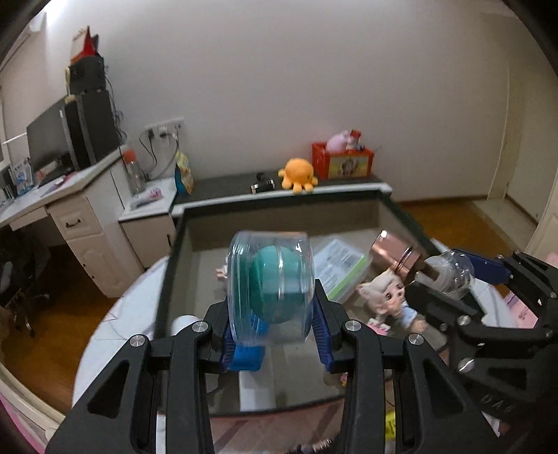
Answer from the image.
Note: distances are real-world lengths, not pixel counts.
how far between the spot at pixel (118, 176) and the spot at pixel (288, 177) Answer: approximately 898 millimetres
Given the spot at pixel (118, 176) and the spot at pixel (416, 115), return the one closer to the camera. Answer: the spot at pixel (118, 176)
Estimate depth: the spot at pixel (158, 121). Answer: approximately 964 millimetres
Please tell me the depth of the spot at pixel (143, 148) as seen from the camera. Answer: approximately 1019 millimetres
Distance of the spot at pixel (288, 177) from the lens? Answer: approximately 1044 millimetres
